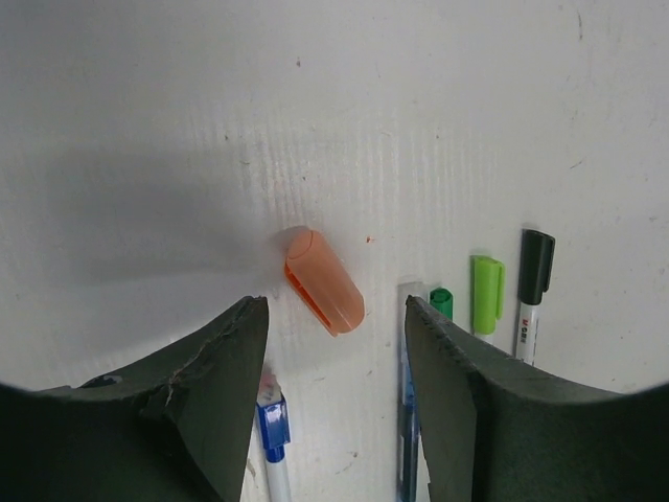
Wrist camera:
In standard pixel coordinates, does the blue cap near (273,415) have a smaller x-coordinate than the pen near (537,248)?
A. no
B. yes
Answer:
B
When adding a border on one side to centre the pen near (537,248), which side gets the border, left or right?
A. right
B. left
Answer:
A
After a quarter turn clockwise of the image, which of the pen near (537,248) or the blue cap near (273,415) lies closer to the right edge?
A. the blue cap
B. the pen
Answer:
B
